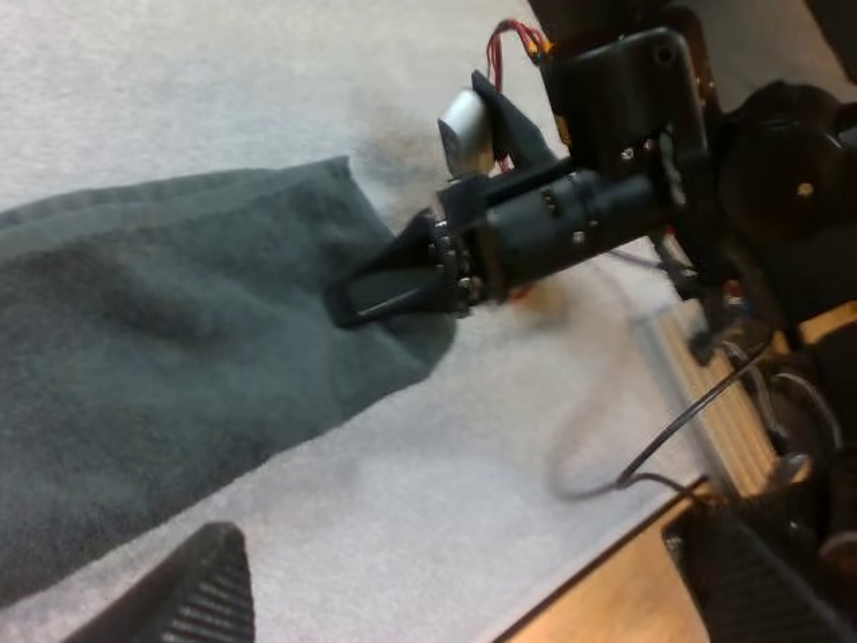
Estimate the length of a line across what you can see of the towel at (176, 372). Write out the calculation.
True span ≈ 14.9 cm
Edge pixels: (78, 193), (234, 477)
Span in the image = sqrt((234 - 78)^2 + (477 - 193)^2) = 324 px
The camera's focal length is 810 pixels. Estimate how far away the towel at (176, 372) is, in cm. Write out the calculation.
Depth = focal length * true span / span in the image = 810 * 14.9 / 324 = 37.2 cm
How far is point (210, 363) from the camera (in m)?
0.39
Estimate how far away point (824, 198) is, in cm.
39.1
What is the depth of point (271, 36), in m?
0.50
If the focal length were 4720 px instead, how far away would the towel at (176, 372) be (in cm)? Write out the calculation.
Depth = focal length * true span / span in the image = 4720 * 14.9 / 324 = 217.1 cm
